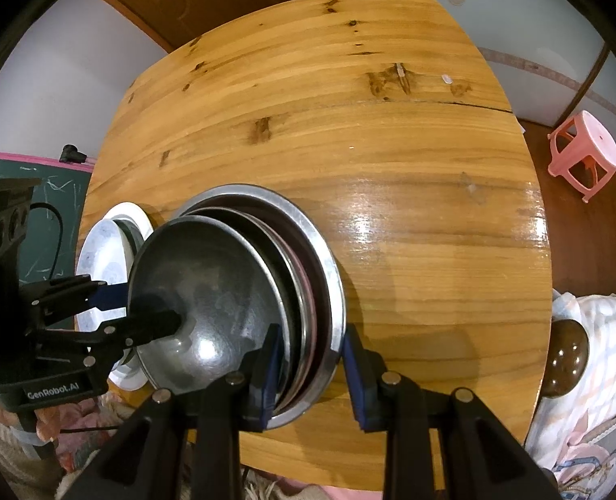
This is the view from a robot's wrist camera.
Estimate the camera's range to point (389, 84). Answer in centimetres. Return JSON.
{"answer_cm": 17.6}

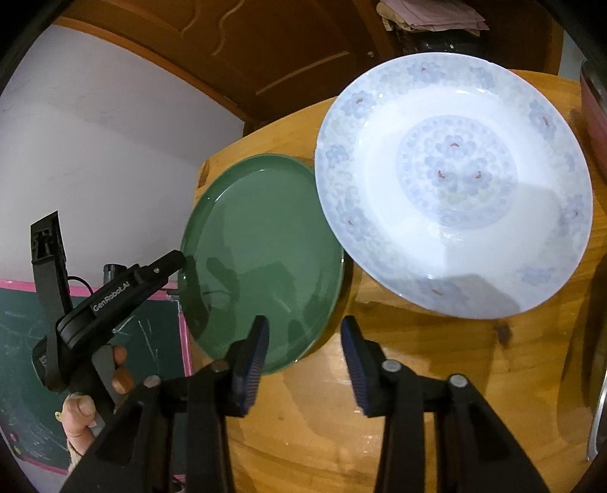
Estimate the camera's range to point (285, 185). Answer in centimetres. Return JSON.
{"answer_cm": 17.5}

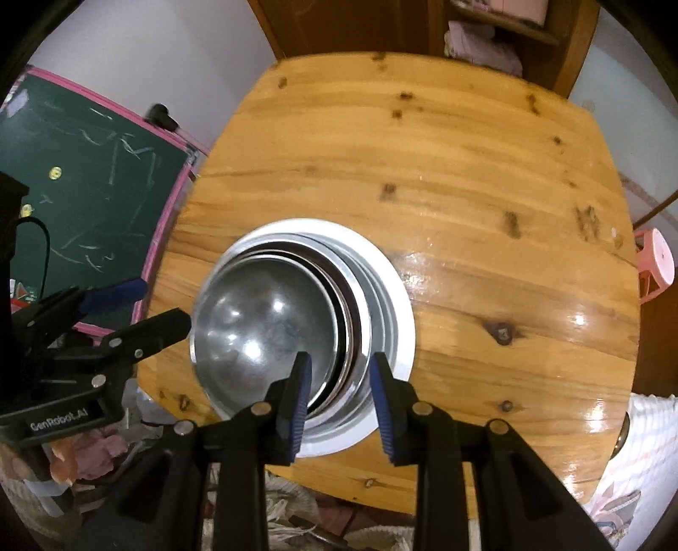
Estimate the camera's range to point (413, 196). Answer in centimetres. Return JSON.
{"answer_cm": 24.6}

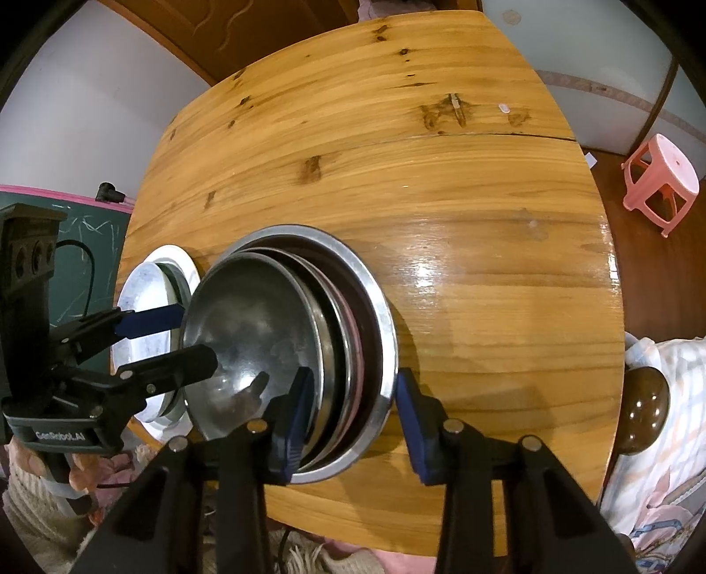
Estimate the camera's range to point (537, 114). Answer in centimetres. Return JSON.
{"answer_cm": 14.7}

